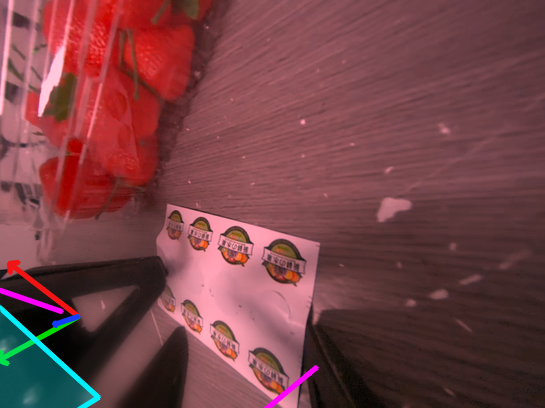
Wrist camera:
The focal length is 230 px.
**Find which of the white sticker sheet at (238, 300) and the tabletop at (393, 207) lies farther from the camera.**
The white sticker sheet, I'd say.

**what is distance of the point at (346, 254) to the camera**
That's 0.09 metres.

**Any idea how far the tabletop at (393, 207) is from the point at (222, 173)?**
roughly 0.09 metres

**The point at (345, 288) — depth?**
Close to 0.09 metres.

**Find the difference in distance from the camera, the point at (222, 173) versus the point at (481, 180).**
Approximately 0.06 metres.

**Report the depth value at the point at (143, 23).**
About 0.11 metres from the camera.

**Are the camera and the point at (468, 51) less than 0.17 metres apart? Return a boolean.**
True

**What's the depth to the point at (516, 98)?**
Looks like 0.07 metres.

